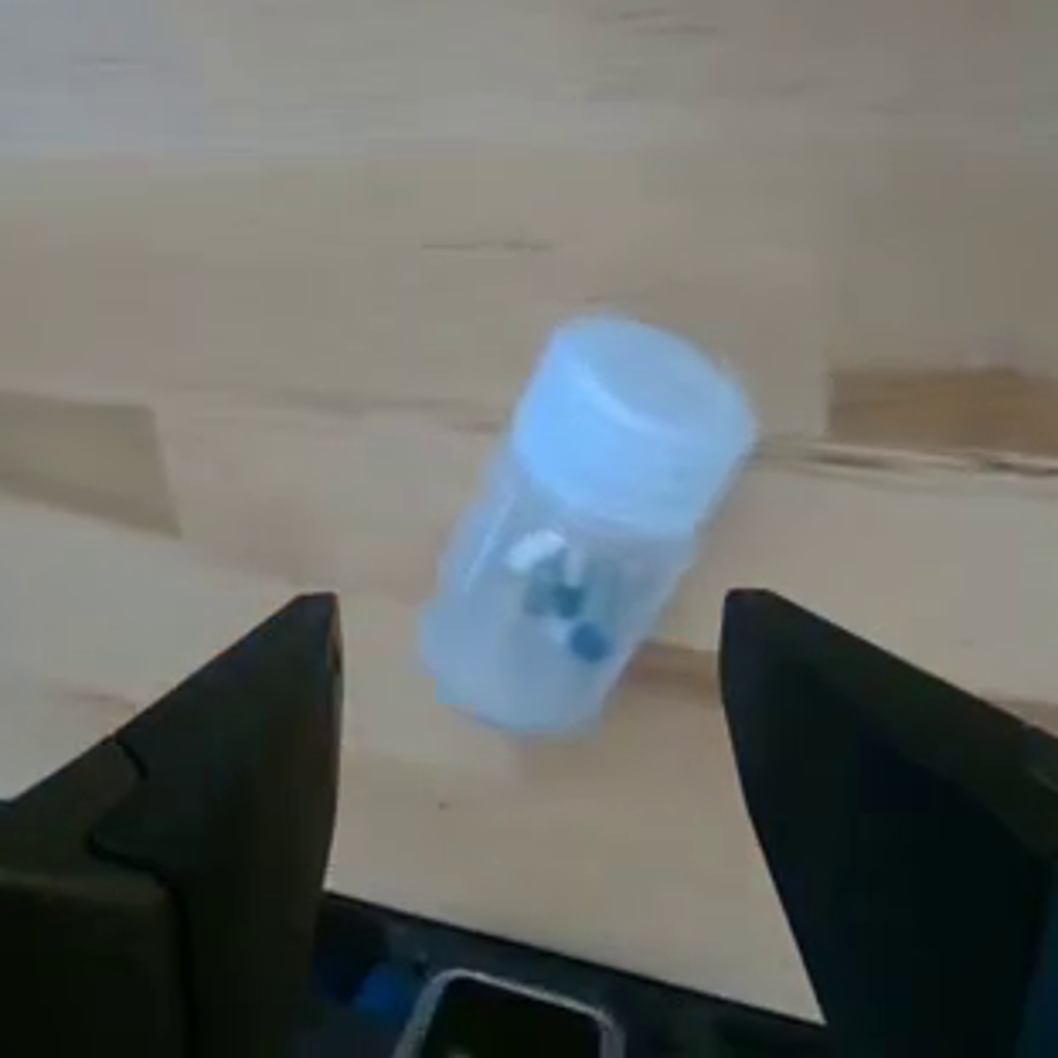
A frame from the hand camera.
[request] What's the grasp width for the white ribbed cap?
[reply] 3.4 cm.
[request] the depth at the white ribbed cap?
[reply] 17.0 cm.
